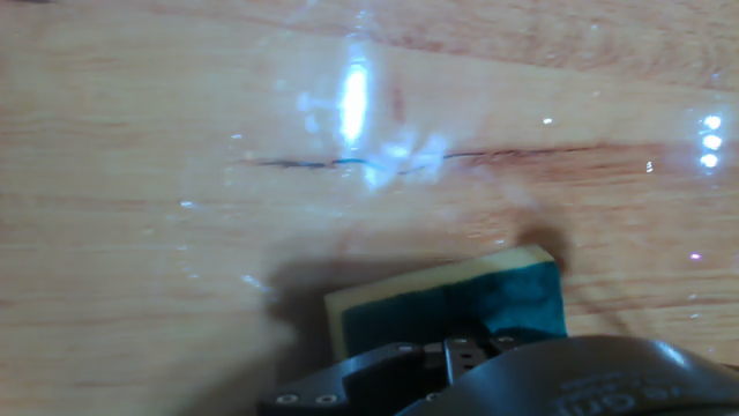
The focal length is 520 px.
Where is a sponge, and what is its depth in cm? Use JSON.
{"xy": [493, 292], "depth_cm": 20.1}
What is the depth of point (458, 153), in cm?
23.9
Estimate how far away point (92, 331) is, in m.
0.23
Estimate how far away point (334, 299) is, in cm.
21.7
